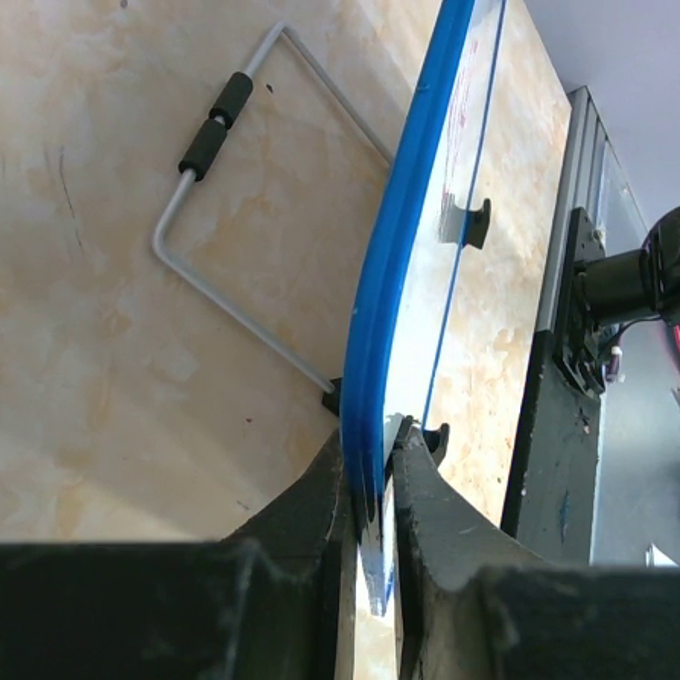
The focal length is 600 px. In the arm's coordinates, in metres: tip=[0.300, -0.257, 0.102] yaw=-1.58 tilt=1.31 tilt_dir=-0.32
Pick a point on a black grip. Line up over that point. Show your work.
Black grip: pixel (235, 95)
Spot straight below the gripper: (178, 471)
Offset right in the image ≈ 0.004 m
Offset up in the image ≈ 0.157 m
Image right, in the arm's axes = (cos(yaw), sin(yaw)) = (cos(-1.58), sin(-1.58)) = (-0.009, -1.000)
Image up, in the arm's axes = (-sin(yaw), cos(yaw)) = (1.000, -0.009)
Move = offset right × image right + offset up × image up = 0.004 × (-0.009, -1.000) + 0.157 × (1.000, -0.009) = (0.157, -0.005) m
New position = tip + move = (0.300, -0.257) + (0.157, -0.005) = (0.457, -0.262) m
Length of the move = √(0.157² + (-0.005)²) = 0.157 m
Lined up already (within 0.02 m)? 0.157 ≥ 0.02, so no
